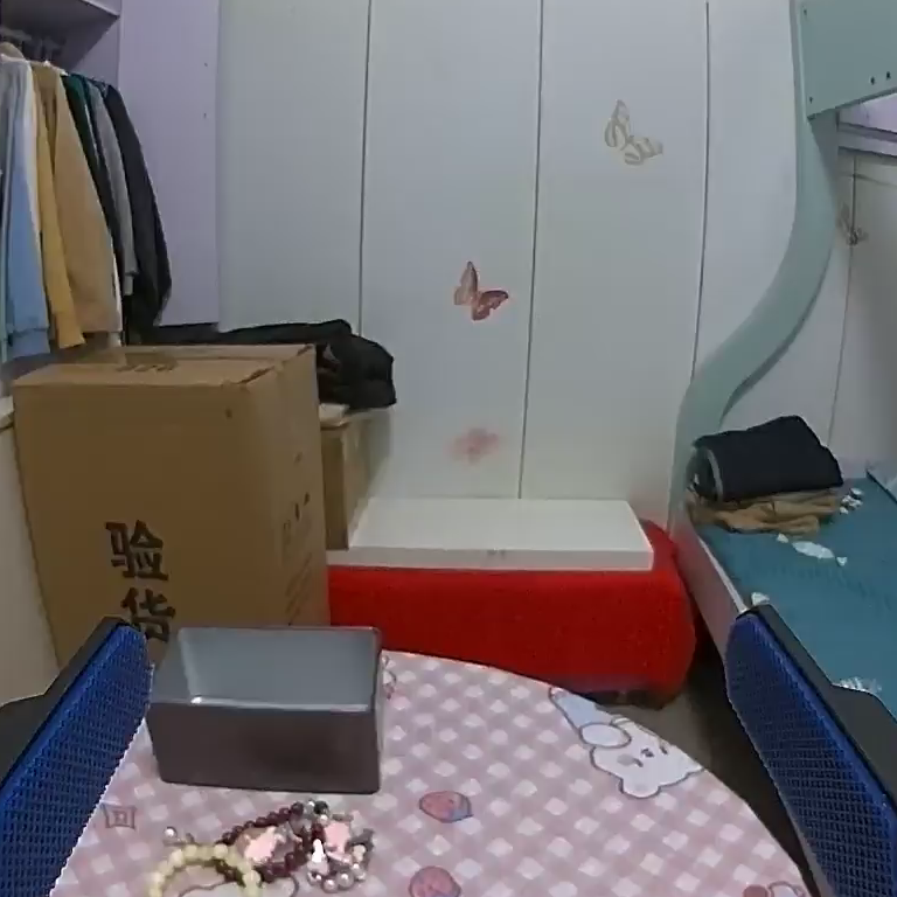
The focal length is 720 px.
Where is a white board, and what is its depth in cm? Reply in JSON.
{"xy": [452, 106], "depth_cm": 156.8}
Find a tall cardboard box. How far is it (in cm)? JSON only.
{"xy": [173, 501], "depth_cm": 105.6}
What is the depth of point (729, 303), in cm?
162.6
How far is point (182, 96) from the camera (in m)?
1.524
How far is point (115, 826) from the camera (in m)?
0.364
